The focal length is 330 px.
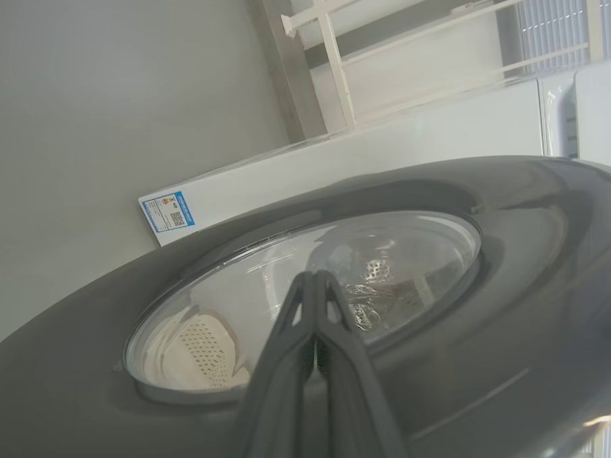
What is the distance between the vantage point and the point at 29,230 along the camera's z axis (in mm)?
476

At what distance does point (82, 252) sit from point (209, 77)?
1.770 ft

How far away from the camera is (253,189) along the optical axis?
536mm

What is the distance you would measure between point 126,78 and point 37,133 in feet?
0.72

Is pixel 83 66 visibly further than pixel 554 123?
Yes

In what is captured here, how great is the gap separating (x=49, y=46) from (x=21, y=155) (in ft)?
0.66

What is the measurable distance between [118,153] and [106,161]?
0.100 ft

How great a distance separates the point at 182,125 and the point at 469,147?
616mm

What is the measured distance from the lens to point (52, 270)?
493mm

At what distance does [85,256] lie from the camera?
537 mm

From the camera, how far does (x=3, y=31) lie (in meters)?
0.48

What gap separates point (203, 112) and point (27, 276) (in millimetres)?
505

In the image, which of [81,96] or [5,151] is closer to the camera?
[5,151]

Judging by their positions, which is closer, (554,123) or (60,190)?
(554,123)

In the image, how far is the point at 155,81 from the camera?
71.1 centimetres

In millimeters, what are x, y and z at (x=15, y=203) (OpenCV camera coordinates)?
(-410, -36, 468)

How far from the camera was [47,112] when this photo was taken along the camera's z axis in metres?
0.52

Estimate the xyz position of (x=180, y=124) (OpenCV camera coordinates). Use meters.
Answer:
(-0.279, -0.232, 0.740)

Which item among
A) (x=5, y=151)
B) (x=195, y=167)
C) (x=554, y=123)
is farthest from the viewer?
(x=195, y=167)

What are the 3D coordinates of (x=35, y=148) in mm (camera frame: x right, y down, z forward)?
(-408, -122, 499)

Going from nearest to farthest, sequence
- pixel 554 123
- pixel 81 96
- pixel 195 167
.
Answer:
1. pixel 554 123
2. pixel 81 96
3. pixel 195 167

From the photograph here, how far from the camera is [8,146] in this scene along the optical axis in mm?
470

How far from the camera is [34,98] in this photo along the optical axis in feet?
1.66
